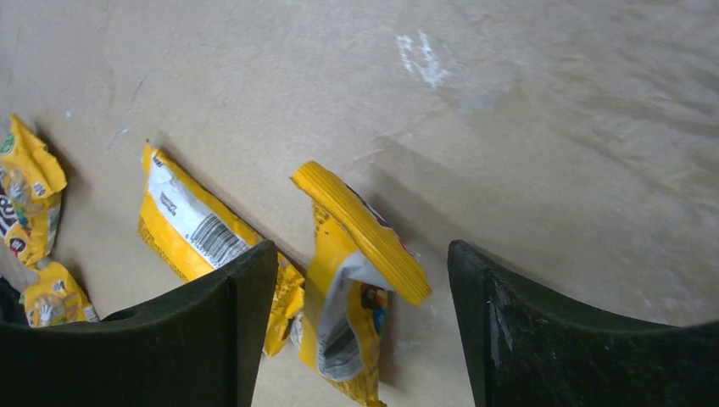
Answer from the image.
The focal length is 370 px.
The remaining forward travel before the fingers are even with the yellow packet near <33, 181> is 8.4 cm.
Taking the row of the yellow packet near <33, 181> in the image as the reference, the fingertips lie below it.
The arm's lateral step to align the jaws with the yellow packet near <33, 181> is 22.0 cm to the left.
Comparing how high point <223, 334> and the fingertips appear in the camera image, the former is lower.
